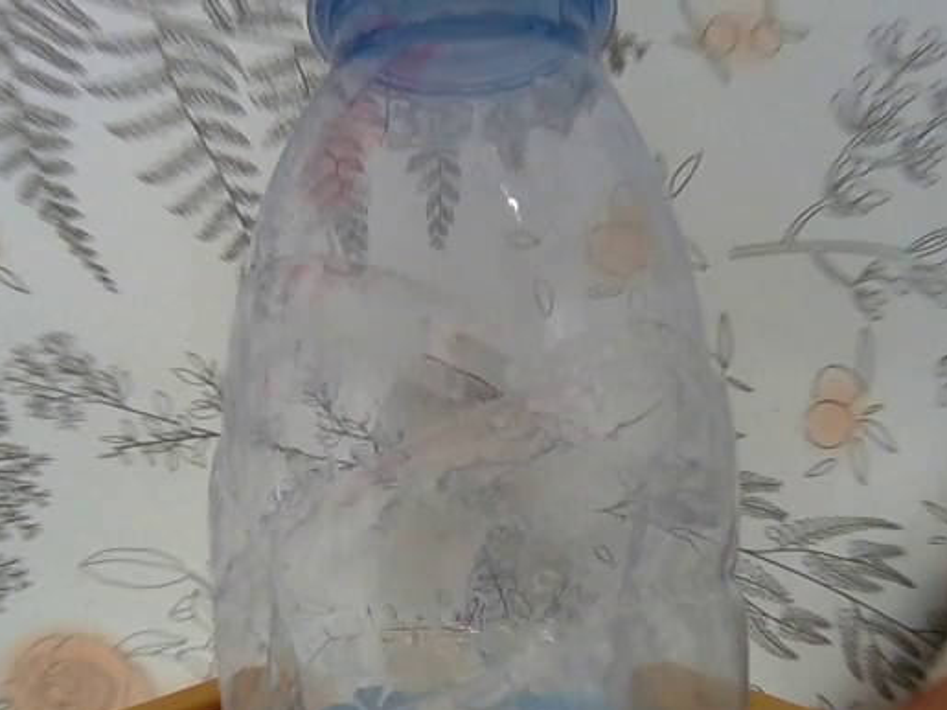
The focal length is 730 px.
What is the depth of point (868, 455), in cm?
15.3
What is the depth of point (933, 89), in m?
0.14
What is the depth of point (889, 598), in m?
0.16
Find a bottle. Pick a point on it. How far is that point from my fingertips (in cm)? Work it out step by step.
Where the fingertips would meet: pixel (462, 703), depth ≈ 9.4 cm
Bottle: pixel (502, 197), depth ≈ 13.6 cm
Ahead = object depth - fingertip depth = 13.6 - 9.4 = 4.2 cm
Right of the fingertips ≈ 0.8 cm
Down from the fingertips ≈ -8.0 cm
Distance = sqrt(ahead^2 + right^2 + down^2) = sqrt(4.2^2 + 0.8^2 + (-8.0)^2) = 9.1 cm
